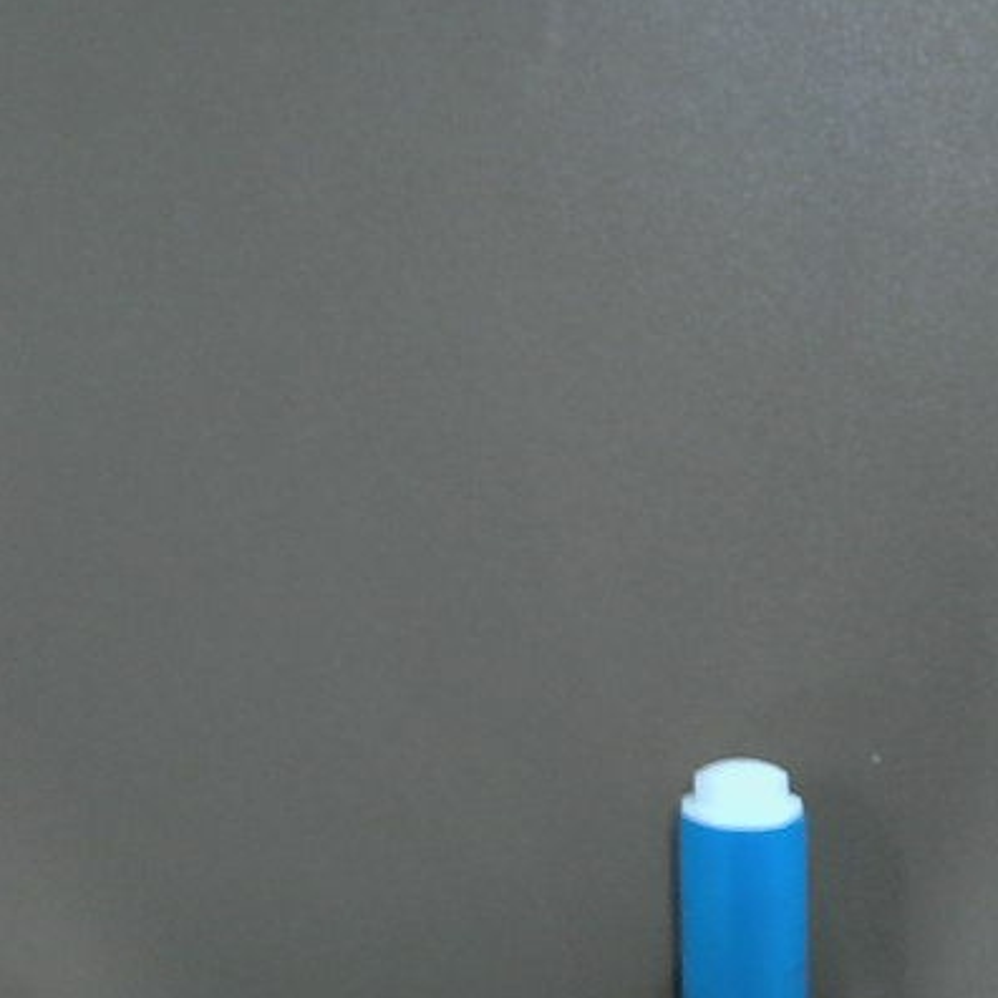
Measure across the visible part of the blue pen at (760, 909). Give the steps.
Physical size ≈ 1.5 cm
Edges: (681, 909), (805, 909)
Apparent size = 805 - 681 = 124 px
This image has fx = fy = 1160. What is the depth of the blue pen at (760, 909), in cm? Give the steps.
Depth = focal length * physical size / apparent size = 1160 * 1.5 / 124 = 14.0 cm
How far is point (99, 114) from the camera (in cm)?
16.2
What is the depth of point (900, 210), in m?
0.158
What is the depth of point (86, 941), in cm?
15.3
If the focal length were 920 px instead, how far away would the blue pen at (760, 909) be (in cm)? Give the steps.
Depth = focal length * physical size / apparent size = 920 * 1.5 / 124 = 11.1 cm
